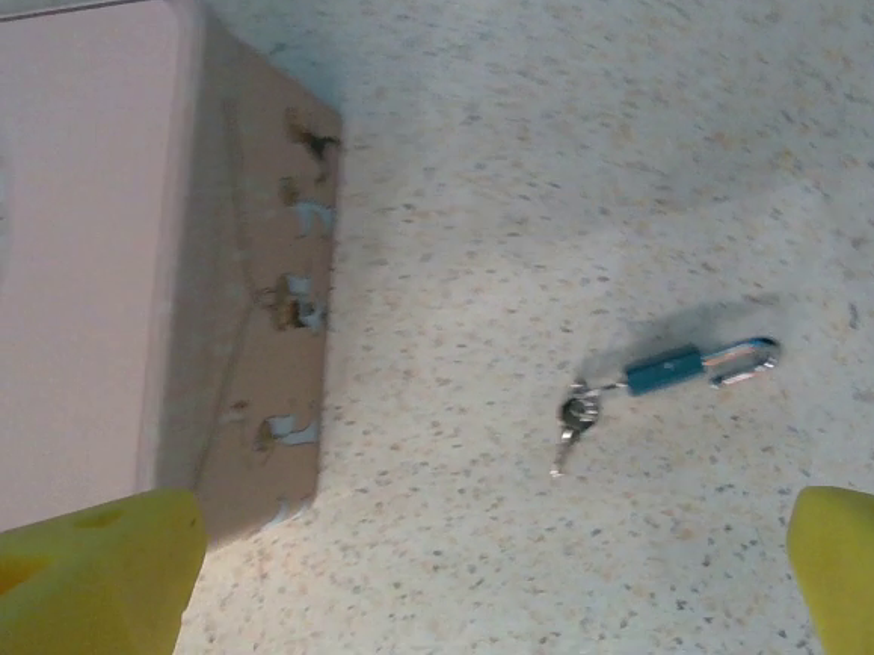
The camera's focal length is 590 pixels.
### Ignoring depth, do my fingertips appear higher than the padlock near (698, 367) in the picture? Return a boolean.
false

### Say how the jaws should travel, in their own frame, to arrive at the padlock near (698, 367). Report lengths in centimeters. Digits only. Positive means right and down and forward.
6.8, 3.4, 9.6

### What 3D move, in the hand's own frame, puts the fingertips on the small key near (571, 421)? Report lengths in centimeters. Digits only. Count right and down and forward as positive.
2.9, 6.0, 10.2

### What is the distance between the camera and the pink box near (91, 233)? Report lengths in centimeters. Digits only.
17.3

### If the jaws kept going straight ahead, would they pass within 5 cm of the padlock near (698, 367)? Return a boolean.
false

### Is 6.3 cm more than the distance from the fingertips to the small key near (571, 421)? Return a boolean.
false

